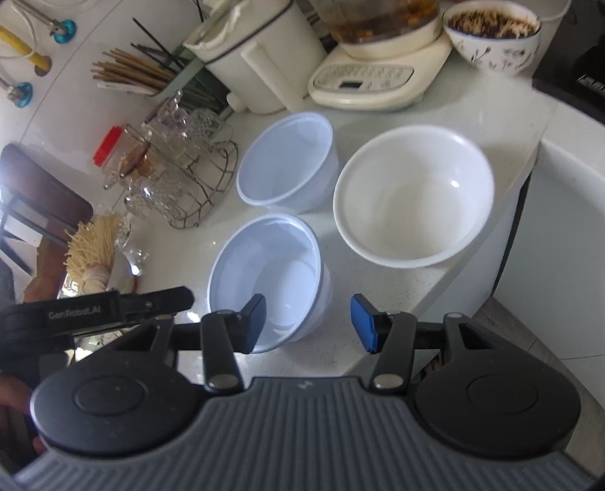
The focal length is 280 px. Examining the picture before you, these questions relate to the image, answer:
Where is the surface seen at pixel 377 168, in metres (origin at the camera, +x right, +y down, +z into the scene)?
(0.059, -0.054, 0.225)

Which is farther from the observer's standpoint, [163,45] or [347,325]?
[163,45]

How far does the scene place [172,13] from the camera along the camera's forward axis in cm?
39.1

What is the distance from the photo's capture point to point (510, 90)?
0.699 ft

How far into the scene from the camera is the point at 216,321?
3.57 inches

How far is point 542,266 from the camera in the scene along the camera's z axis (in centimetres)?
38.0

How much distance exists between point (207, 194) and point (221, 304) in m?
0.212

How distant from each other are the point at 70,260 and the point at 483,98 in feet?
2.178

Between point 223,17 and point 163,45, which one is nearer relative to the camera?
point 223,17

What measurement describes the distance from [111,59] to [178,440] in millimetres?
588

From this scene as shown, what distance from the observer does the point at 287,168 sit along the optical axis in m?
0.324

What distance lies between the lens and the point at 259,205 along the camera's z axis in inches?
10.15

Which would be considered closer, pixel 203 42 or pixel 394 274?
pixel 394 274

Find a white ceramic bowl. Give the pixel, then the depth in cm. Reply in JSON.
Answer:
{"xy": [414, 192], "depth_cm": 23.2}

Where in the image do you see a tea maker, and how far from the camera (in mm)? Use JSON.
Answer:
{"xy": [374, 56], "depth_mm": 281}

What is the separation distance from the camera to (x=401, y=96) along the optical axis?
0.247 m

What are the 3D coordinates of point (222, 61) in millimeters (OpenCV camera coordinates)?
(-115, -235, 318)

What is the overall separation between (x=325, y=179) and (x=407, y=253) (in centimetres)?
9.9

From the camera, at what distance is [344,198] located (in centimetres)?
21.2
